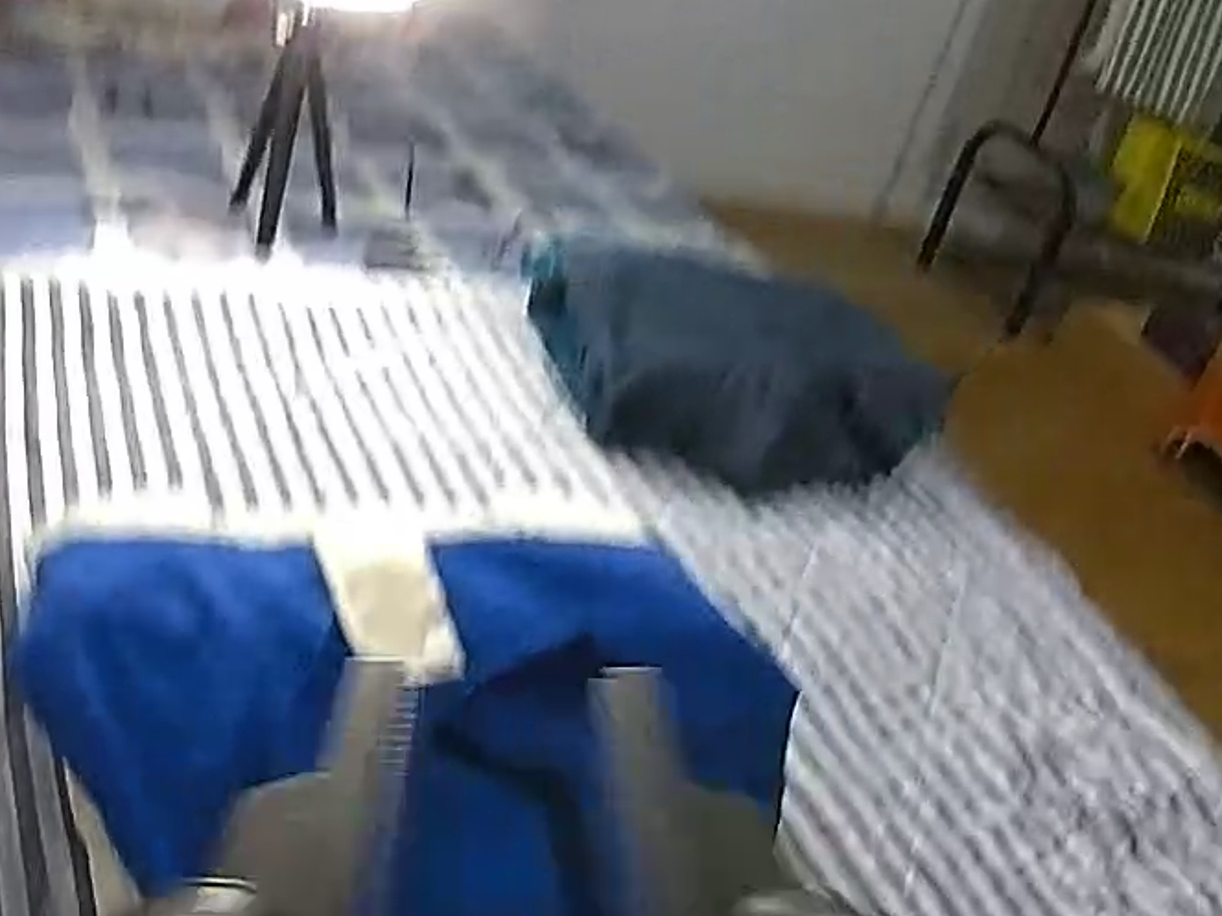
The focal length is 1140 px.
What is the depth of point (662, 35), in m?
2.123
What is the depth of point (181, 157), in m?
1.069
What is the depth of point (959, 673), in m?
0.687
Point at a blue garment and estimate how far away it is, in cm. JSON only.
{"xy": [763, 382], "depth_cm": 83.2}
